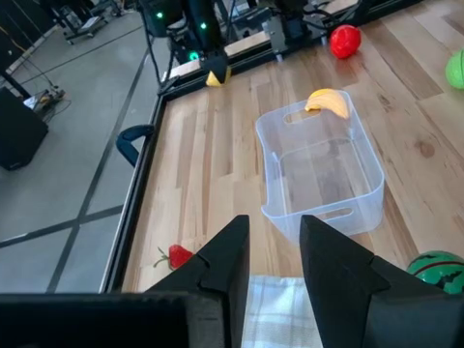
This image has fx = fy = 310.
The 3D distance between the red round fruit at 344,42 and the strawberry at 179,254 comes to 50.7 centimetres.
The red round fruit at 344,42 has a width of 5.8 centimetres.
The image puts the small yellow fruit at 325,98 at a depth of 53.8 centimetres.
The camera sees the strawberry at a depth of 45.8 centimetres.
